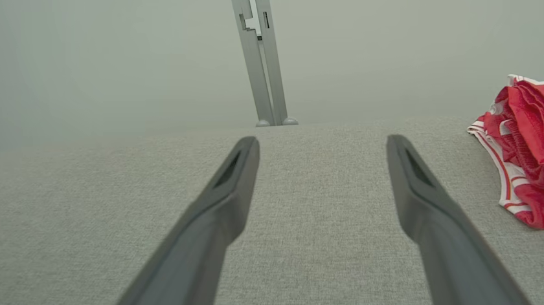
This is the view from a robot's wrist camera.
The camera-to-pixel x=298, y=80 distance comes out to 74.6 cm.
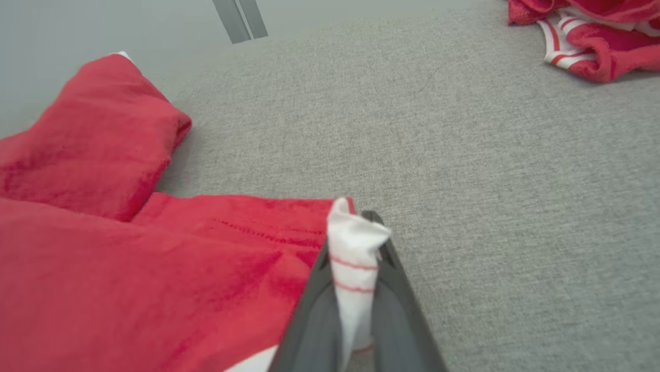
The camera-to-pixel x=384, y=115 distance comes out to 18.8 cm.
